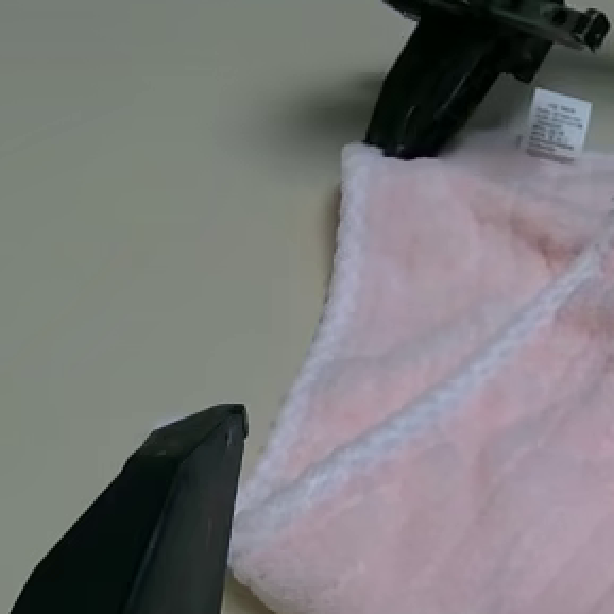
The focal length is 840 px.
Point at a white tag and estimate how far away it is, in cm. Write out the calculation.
Position in the image: (557, 122)
Edges: (547, 158), (564, 96)
Apparent size = √((564 − 547)² + (158 − 96)²) = 64 px
Physical size ≈ 2.7 cm
Depth = focal length × physical size / apparent size = 840 × 2.7 / 64 = 35.4 cm
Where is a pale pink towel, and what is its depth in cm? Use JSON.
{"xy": [485, 513], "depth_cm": 22.5}
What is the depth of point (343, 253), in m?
0.296
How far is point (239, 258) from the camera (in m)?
0.307
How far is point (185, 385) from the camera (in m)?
0.260
